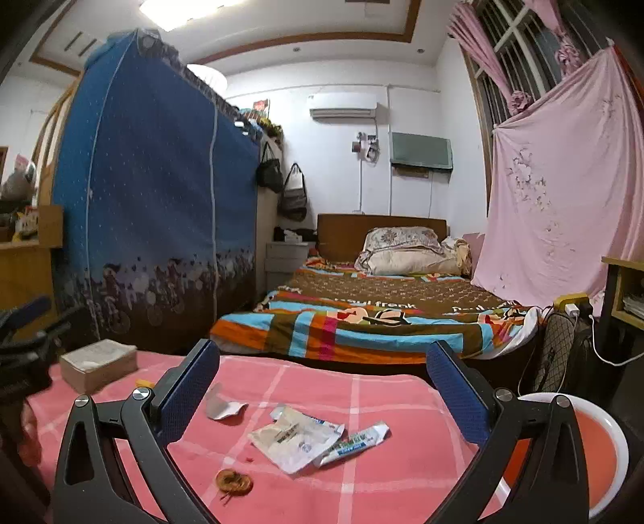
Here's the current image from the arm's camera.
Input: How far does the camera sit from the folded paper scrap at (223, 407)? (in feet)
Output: 0.8
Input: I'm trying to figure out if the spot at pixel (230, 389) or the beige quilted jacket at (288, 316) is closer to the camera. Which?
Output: Not visible
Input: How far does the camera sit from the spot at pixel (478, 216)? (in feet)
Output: 5.9
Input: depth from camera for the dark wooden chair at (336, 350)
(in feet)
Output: No dark wooden chair visible
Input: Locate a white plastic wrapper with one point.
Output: (296, 437)
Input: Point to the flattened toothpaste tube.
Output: (354, 441)
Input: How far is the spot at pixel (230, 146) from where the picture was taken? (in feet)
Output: 4.6
